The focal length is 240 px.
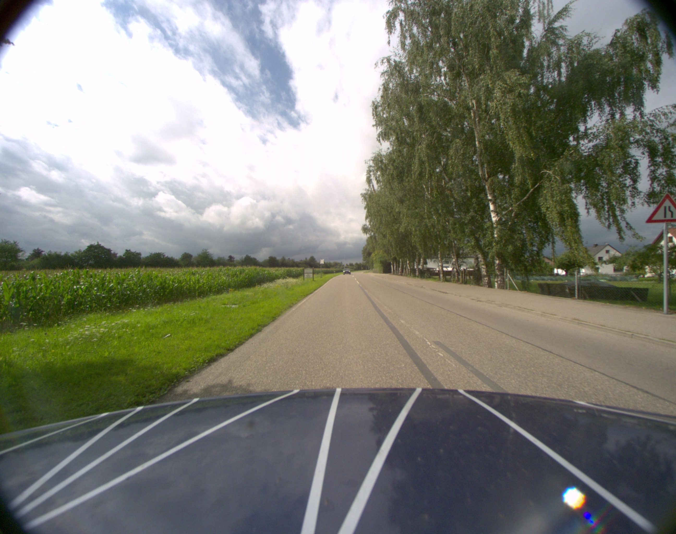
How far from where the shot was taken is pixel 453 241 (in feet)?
49.3

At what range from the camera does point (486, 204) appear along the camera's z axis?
44.5 ft

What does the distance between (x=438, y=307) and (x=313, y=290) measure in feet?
29.7

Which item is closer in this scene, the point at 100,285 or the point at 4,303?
the point at 4,303

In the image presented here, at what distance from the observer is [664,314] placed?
8.45 m

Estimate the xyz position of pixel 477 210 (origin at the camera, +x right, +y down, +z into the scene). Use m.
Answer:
(7.73, -3.30, 13.30)

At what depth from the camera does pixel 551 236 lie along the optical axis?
10727mm

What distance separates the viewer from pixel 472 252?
43.2 feet

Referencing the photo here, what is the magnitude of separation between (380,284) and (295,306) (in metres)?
12.7

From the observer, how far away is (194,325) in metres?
6.52

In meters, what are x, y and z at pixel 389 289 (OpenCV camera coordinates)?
(3.60, 1.39, 17.16)

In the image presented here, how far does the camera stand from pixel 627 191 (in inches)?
315

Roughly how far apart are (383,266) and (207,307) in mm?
42652

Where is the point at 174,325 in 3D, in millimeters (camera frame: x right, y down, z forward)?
(-4347, 1471, 6260)

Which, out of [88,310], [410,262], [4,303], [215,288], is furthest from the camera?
[410,262]

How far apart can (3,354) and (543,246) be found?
1807 centimetres

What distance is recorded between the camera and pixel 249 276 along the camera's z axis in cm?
2092

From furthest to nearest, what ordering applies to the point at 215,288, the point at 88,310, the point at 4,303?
1. the point at 215,288
2. the point at 88,310
3. the point at 4,303

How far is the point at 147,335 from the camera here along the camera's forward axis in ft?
17.6

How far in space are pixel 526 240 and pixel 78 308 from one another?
1983 centimetres

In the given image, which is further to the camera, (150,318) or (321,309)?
(321,309)

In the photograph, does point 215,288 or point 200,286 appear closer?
point 200,286

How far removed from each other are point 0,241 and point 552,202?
12836cm
